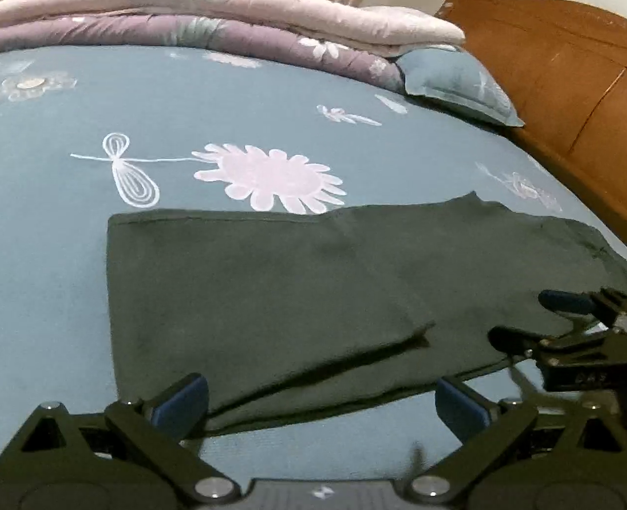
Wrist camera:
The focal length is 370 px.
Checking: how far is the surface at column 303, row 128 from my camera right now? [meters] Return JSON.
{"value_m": 0.481}

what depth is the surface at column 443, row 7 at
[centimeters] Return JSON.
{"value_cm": 154.3}

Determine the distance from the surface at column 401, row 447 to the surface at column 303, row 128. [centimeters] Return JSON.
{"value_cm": 42.1}

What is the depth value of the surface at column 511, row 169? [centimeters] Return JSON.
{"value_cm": 74.2}

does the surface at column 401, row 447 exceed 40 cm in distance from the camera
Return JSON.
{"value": false}

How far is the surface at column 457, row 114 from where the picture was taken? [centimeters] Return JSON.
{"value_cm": 105.2}

